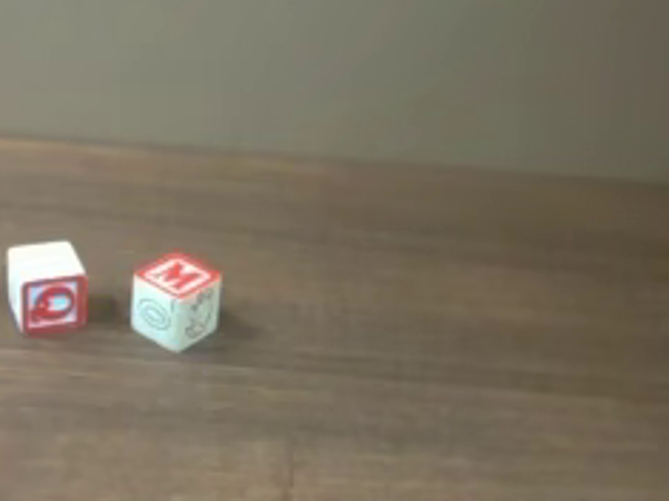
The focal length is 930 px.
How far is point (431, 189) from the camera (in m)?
0.62
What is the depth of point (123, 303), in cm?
45.6
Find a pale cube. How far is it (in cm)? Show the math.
Location: (175, 300)
Endpoints: (176, 254), (176, 348)
Span in pixels = 348 - 254 = 94 px
True span: about 4.4 cm
Depth = focal length * true span / span in pixels = 930 * 4.4 / 94 = 43.5 cm
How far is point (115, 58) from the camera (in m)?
0.60
